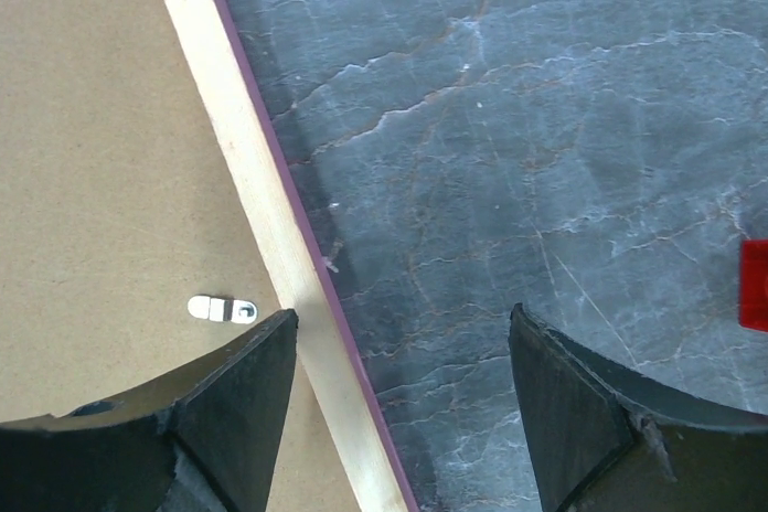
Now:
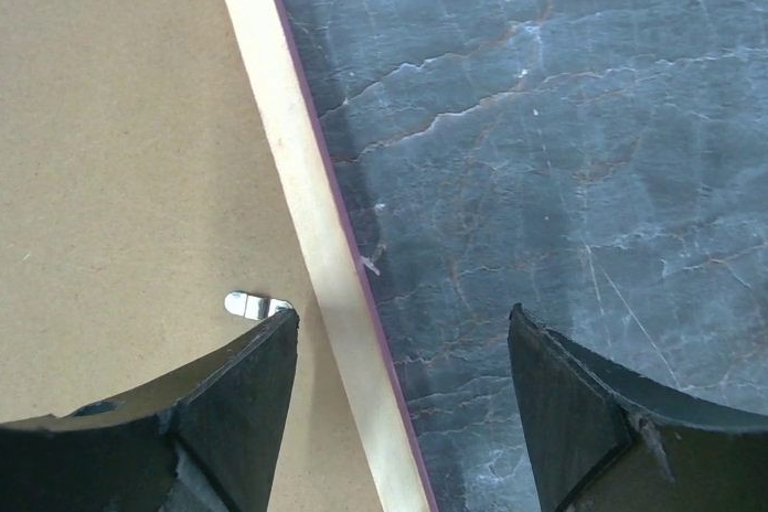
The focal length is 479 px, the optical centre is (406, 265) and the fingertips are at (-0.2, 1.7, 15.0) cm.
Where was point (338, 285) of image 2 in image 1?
[298, 283]
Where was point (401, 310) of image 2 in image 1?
[361, 306]
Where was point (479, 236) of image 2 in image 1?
[432, 229]
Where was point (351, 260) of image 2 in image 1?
[309, 259]
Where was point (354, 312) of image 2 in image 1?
[317, 310]
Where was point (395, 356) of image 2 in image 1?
[360, 351]
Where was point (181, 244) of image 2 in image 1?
[142, 252]
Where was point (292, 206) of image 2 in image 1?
[247, 208]
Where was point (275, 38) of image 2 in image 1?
[219, 43]
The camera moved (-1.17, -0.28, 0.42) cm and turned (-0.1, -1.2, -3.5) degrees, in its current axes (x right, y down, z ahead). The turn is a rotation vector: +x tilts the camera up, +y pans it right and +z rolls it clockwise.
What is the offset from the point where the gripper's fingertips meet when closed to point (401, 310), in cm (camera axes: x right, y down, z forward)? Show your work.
Match in image 1: (361, 306)
Lens distortion: small
Without the rotation = (361, 306) rotated by (0.1, 1.2, 3.5) degrees = (369, 303)
Parallax in x = 369 - 401 = -32 px
Pixels from centre = 369 - 406 = -37 px
Depth = (focal length * move right - pixels from centre * move ahead) / parallax = (479 * (-1.17) - (-37) * 0.42) / (-32) = (-560.43 - (-15.54)) / (-32) = -544.89 / (-32) = 17.0 cm
Right of the camera = (x - centre x) * depth / focal length = (401 - 406) * 17.0 / 479 = -0.2 cm
Down from the camera = (y - centre y) * depth / focal length = (310 - 265) * 17.0 / 479 = 1.6 cm
From the fingertips = (right, down, depth) - fingertips = (-0.2, 1.6, 17.0) - (-0.2, 1.7, 15.0) = (0.0, -0.1, 2.0) cm
If I closed now, would that point be between the fingertips? maybe
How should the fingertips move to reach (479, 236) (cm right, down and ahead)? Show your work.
Match in image 1: (432, 229)
Lens distortion: small
Without the rotation = (432, 229) rotated by (0.1, 1.2, 3.5) degrees = (444, 230)
Parallax in x = 444 - 479 = -35 px
Pixels from centre = 444 - 406 = 38 px
Depth = (focal length * move right - pixels from centre * move ahead) / parallax = (479 * (-1.17) - 38 * 0.42) / (-35) = (-560.43 - 15.96) / (-35) = -576.39 / (-35) = 16.5 cm
Right of the camera = (x - centre x) * depth / focal length = (479 - 406) * 16.5 / 479 = 2.5 cm
Down from the camera = (y - centre y) * depth / focal length = (236 - 265) * 16.5 / 479 = -1.0 cm
From the fingertips = (right, down, depth) - fingertips = (2.5, -1.0, 16.5) - (-0.2, 1.7, 15.0) = (2.7, -2.7, 1.5) cm
If I closed now, would that point be between the fingertips? no
